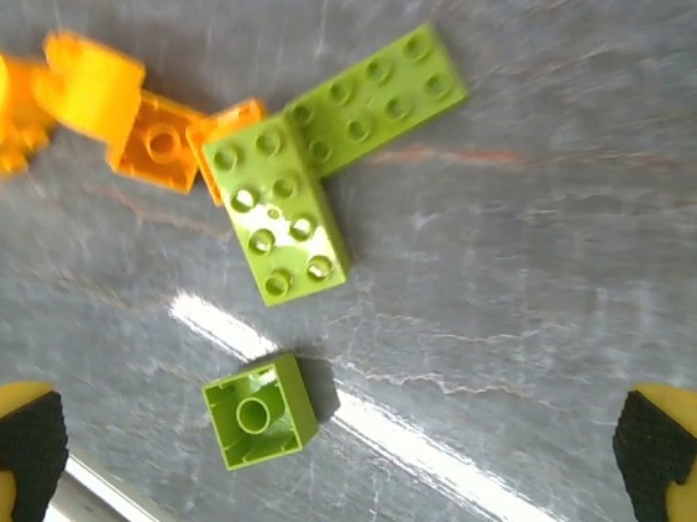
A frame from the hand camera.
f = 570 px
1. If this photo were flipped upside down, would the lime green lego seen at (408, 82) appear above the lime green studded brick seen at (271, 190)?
No
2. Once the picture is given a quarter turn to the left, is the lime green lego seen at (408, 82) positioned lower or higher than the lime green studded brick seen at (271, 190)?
Higher
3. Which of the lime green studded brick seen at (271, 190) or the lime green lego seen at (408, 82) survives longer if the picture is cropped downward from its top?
The lime green studded brick
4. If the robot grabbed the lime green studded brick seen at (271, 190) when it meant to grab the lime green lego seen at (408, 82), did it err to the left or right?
Left
